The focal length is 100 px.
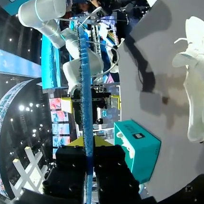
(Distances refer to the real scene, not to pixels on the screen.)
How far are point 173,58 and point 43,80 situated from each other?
278.9 cm

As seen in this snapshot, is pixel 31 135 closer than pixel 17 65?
No

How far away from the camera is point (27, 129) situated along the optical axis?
13.167 ft

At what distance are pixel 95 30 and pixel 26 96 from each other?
439.7 cm

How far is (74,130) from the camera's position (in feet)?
20.640

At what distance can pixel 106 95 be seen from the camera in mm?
265

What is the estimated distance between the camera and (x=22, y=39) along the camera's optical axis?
10.045 ft

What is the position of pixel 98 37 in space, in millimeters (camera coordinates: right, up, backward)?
(-74, 1628, -2208)

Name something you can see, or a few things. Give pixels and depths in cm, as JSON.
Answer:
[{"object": "insole", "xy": [86, 104], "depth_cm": 7.5}]

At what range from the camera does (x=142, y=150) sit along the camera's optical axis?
36.5 centimetres

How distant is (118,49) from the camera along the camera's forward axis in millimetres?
858

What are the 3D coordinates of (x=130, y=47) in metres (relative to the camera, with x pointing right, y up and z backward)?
(0.198, 0.365, -0.602)

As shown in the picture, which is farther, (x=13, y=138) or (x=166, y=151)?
(x=13, y=138)

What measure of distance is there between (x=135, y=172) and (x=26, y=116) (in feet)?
17.821

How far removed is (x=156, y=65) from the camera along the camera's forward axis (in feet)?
1.242

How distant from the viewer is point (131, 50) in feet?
1.972

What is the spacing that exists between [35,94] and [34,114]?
1134 millimetres

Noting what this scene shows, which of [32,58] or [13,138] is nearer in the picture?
[13,138]
